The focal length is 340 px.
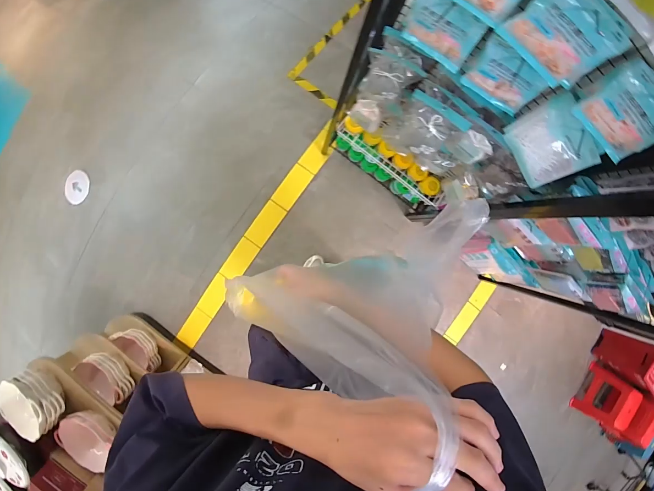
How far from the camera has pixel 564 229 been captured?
640mm

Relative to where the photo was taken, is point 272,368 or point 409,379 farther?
point 272,368

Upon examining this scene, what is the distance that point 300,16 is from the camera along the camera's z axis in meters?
1.488

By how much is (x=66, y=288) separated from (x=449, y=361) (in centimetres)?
200.8

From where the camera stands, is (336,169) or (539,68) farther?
(336,169)

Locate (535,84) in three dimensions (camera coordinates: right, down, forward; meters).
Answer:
(0.360, -0.274, 0.450)

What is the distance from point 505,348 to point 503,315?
0.717ft

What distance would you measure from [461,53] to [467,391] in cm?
53.3

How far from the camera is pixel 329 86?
151.6cm

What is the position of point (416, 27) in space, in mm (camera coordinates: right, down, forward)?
(166, -393, 503)

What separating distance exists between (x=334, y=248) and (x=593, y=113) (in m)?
1.285

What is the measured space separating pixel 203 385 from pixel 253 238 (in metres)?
1.251

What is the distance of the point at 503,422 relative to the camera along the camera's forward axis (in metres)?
0.293

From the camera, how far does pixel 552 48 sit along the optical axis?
0.322 m

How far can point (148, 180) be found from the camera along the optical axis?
4.875 ft

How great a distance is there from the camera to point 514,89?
494 mm

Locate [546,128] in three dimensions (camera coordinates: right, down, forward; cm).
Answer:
(41.7, -21.9, 51.2)

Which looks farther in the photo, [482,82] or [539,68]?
[482,82]

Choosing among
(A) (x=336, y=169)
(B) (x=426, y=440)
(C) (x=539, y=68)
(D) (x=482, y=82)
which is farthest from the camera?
(A) (x=336, y=169)

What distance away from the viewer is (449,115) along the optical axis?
0.602 meters

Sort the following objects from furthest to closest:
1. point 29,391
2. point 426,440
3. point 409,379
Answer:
point 29,391, point 409,379, point 426,440

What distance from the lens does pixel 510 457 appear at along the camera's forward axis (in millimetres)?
247

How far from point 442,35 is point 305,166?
1.104 meters
